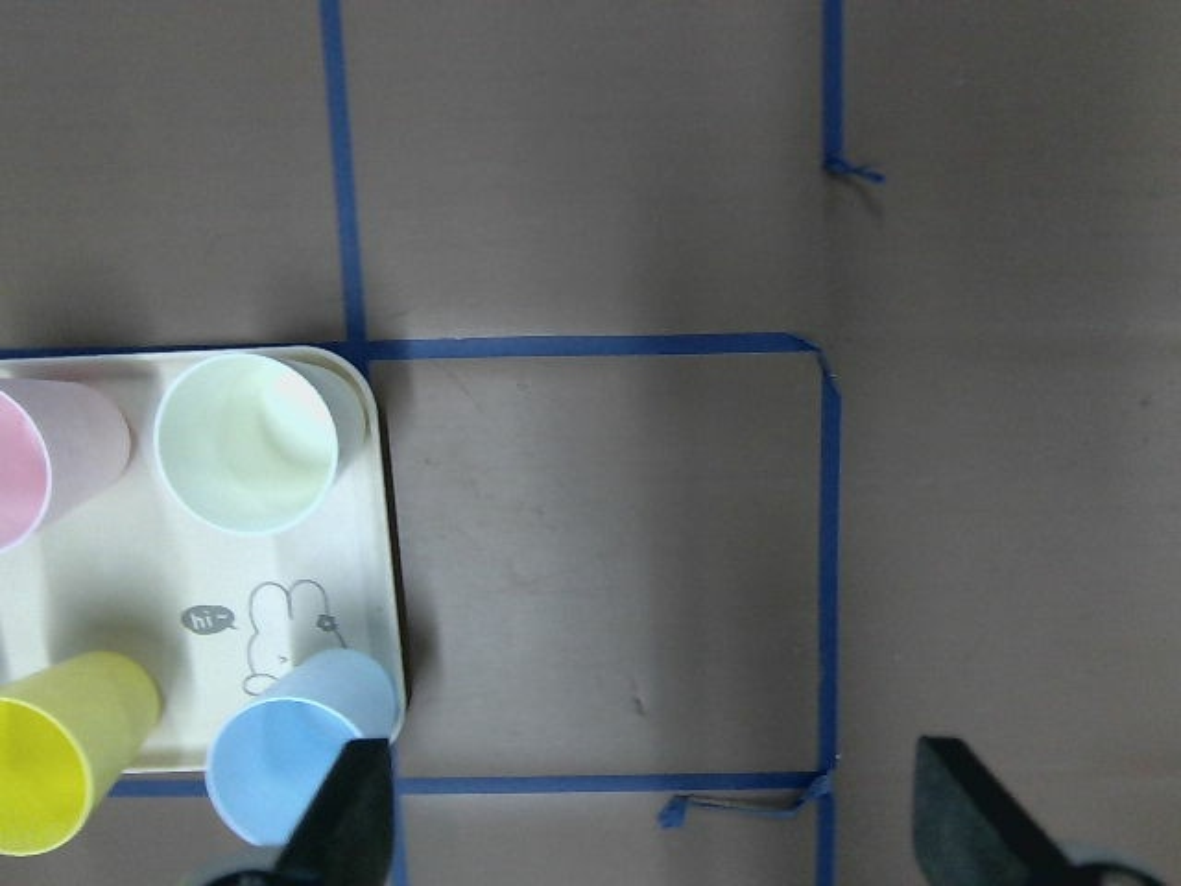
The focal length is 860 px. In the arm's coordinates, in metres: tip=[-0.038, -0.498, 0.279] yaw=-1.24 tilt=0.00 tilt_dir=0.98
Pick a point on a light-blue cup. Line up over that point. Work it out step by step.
Light-blue cup: at (268, 761)
Going straight down, the gripper lands at: (624, 496)
Gap right in the picture: about -0.179 m
Gap up in the picture: about -0.121 m
Picture right, in the arm's axes = (cos(yaw), sin(yaw)) = (cos(-1.24), sin(-1.24)) = (0.325, -0.946)
Picture up, in the arm's axes = (-sin(yaw), cos(yaw)) = (0.946, 0.325)
Move = gap right * picture right + gap up * picture up = -0.179 * (0.325, -0.946) + (-0.121) * (0.946, 0.325) = (-0.173, 0.130) m
Target = tip + move = (-0.038, -0.498) + (-0.173, 0.130) = (-0.211, -0.368) m
Length of the move = sqrt((-0.173)^2 + 0.130^2) = 0.216 m
Lined up already (within 0.02 m)? 0.216 >= 0.02, so no
